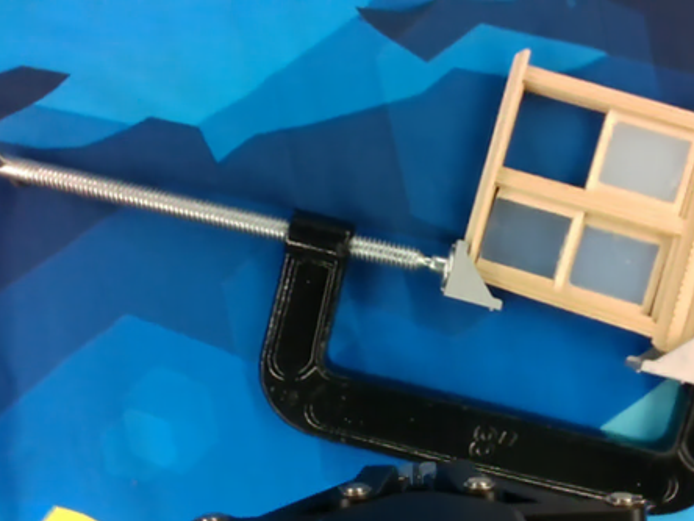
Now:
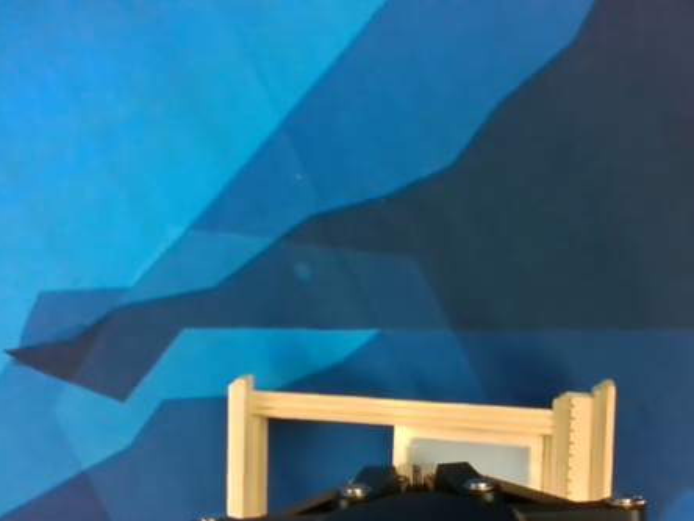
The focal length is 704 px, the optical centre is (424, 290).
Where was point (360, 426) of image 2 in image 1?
[585, 111]
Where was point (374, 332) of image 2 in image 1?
[602, 54]
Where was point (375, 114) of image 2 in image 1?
out of view
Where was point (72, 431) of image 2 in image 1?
[385, 73]
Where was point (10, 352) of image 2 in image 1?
[357, 10]
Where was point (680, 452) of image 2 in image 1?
out of view
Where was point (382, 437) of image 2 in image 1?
[592, 123]
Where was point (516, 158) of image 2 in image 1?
out of view
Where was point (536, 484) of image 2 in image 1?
[687, 169]
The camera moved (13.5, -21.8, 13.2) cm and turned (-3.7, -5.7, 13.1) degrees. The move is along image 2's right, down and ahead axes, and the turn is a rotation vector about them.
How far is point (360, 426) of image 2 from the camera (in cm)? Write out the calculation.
Match in image 1: (585, 111)
Lens distortion: small
Without the rotation = (585, 111) rotated by (3.7, 5.7, -13.1) degrees = (611, 15)
Shift in y = 15 - 426 = -411 px
Pixels from centre = 15 - 290 = -275 px
Depth = (focal length * move down - pixels from centre * move ahead) / shift = (704 * (-21.8) - (-275) * 13.2) / (-411) = (-15347.2 - (-3630)) / (-411) = -11717.2 / (-411) = 28.5 cm
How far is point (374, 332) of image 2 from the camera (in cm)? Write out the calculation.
Match in image 1: (602, 54)
Lens distortion: small
Without the rotation = (602, 54) rotated by (3.7, 5.7, -13.1) degrees = (616, -49)
Shift in y = -49 - 332 = -381 px
Pixels from centre = -49 - 290 = -339 px
Depth = (focal length * move down - pixels from centre * move ahead) / shift = (704 * (-21.8) - (-339) * 13.2) / (-381) = (-15347.2 - (-4474.8)) / (-381) = -10872.4 / (-381) = 28.5 cm
